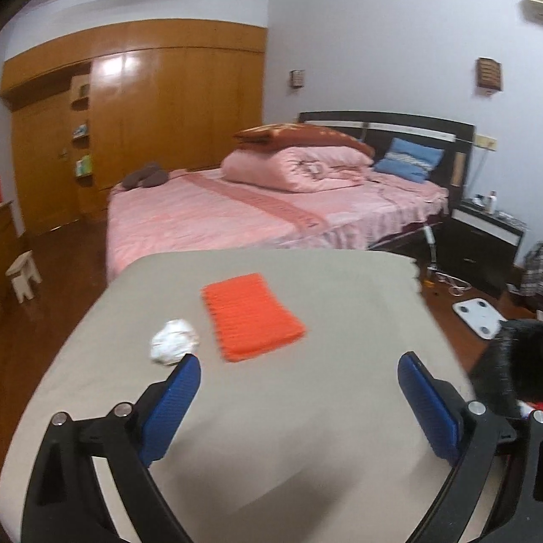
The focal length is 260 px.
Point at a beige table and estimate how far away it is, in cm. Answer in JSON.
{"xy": [299, 438], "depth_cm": 20.8}
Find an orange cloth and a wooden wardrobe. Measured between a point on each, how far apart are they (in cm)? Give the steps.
Orange cloth: pixel (251, 316), depth ≈ 32.8 cm
Wooden wardrobe: pixel (143, 121), depth ≈ 213.9 cm
Gap across the image ≈ 255.5 cm
Depth gap = 213.9 − 32.8 = 181.1 cm
Distance = √(gap across the image² + depth gap²) = √(255.5² + 181.1²) = 313.2 cm
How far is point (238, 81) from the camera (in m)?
2.562
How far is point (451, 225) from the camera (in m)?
1.386
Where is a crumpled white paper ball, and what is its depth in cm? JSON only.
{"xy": [173, 342], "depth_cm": 25.4}
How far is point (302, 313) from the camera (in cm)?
36.2
